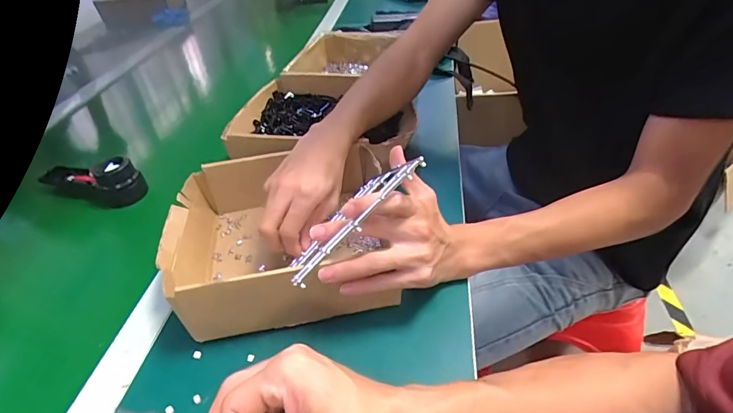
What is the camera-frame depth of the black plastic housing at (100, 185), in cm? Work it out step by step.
Edges: (38, 178), (148, 189)
True span parallel to the image plane ≈ 15.9 cm
Span in the image = sqrt((148 - 38)^2 + (189 - 178)^2) = 111 px
Focal length ≈ 420 px
Distance = focal length * true span / span in the image = 420 * 15.9 / 111 = 60.2 cm
